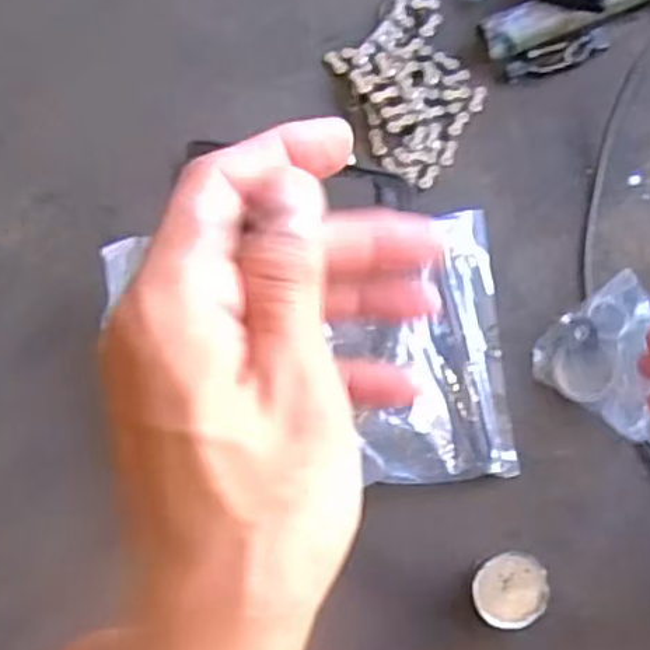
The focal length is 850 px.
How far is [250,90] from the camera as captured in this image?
0.73m

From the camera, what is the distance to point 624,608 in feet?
2.02

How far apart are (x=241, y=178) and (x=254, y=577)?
10.9 cm

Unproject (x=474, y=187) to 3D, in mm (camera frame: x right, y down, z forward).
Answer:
(121, -110, 693)

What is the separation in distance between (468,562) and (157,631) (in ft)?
1.53

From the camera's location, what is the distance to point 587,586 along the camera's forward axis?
0.62m

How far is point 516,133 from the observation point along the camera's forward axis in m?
0.69

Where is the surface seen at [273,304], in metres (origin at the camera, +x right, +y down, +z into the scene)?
(-0.013, -0.005, 0.232)

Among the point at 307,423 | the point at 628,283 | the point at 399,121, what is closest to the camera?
the point at 307,423

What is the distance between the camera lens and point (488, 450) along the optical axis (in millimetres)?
637

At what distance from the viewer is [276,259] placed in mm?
239

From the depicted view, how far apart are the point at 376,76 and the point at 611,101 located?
0.623ft

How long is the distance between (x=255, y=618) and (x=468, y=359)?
18.13 inches

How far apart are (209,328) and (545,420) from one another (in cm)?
47.4

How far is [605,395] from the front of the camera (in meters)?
0.62

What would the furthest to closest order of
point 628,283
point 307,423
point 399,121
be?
point 399,121 → point 628,283 → point 307,423

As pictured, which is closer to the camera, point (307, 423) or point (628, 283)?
point (307, 423)

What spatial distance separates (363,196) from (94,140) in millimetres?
227

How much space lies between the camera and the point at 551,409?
64.8 centimetres

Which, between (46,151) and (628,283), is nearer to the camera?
(628,283)

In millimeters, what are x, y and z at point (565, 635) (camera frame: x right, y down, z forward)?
(184, 238, 619)

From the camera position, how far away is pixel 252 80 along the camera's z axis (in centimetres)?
73.6
